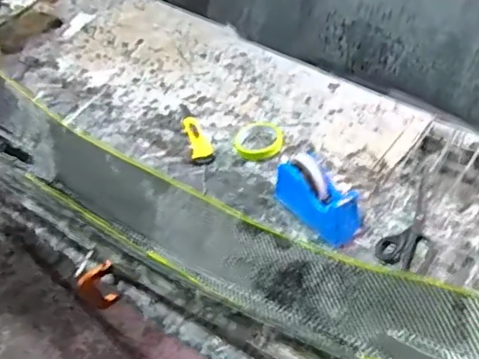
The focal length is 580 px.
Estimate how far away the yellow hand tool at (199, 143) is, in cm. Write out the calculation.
Edge pixels: (191, 115), (205, 164)
Physical span across the line of sight ≈ 10.2 cm
Apparent span = √((205 - 191)² + (164 - 115)²) = 51 px
Depth = focal length · physical span / apparent span = 580 · 10.2 / 51 = 116.0 cm
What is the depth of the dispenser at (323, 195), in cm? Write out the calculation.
Edge pixels: (279, 165), (358, 232)
Physical span across the line of sight ≈ 17.3 cm
Apparent span = √((358 - 279)² + (232 - 165)²) = 104 px
Depth = focal length · physical span / apparent span = 580 · 17.3 / 104 = 96.5 cm
